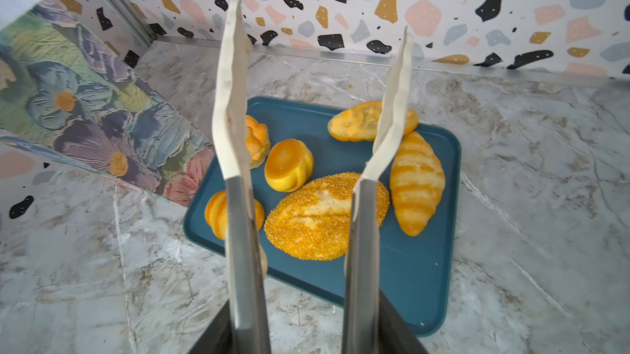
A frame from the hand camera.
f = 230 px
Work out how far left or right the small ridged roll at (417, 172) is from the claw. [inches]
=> Right by 5.6 in.
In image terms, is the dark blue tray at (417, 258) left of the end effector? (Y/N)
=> N.
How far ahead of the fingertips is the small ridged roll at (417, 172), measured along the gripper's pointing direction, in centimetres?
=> 19.6 cm.
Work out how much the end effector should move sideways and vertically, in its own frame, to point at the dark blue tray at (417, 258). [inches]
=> Right by 5.7 in, down by 5.7 in.
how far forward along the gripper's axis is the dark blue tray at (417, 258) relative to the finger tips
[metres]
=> 0.154 m.
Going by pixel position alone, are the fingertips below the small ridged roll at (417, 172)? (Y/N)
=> Y.
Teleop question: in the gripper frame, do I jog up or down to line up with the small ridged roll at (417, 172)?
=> Down.
